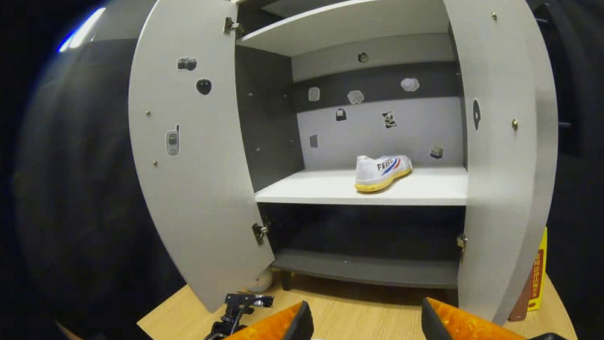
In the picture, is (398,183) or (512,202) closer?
(512,202)

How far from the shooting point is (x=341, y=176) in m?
0.647

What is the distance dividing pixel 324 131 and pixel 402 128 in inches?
10.08

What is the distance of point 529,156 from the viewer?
0.089 meters

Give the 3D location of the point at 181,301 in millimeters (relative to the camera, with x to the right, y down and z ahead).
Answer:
(-493, 511, 676)

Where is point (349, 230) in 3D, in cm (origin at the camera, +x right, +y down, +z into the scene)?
(15.1, 22.4, 73.8)

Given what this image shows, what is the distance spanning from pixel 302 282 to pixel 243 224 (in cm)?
32.8

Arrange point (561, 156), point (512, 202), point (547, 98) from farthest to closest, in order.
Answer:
point (561, 156), point (512, 202), point (547, 98)

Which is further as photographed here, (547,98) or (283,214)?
(283,214)

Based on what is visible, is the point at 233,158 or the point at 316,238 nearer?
the point at 233,158

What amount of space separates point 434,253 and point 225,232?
0.521 meters

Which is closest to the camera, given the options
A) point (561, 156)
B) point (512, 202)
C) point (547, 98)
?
point (547, 98)

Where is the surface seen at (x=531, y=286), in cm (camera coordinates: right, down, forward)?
(45.5, 26.7, 25.4)

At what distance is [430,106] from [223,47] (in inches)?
22.89

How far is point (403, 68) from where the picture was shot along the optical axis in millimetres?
596

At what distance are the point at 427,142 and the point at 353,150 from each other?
235 mm

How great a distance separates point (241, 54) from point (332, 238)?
667 millimetres

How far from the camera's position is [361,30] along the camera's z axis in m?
0.555

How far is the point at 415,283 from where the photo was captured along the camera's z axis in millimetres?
423

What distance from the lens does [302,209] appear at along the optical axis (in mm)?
819

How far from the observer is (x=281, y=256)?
0.666 m

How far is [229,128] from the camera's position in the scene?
0.538 meters

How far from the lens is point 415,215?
0.692 meters
